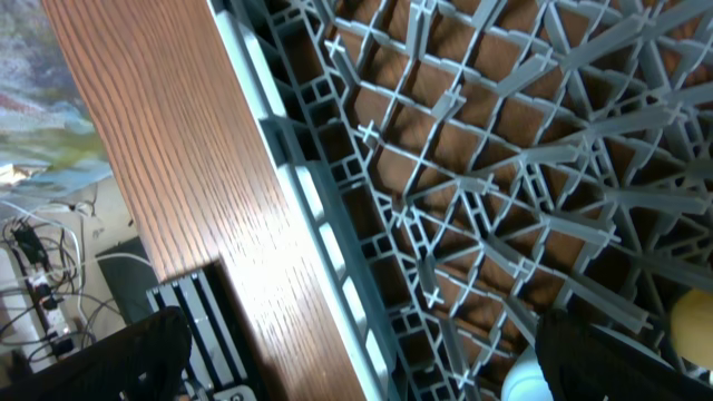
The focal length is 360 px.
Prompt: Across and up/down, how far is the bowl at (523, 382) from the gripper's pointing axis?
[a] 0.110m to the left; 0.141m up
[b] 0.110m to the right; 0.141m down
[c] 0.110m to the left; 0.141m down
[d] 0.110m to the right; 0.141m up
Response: b

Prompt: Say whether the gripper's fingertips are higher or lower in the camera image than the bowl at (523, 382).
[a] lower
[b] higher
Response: b

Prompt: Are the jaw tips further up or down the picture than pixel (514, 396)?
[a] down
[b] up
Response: b

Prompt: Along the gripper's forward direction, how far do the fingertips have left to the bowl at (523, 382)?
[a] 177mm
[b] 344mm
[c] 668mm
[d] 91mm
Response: d

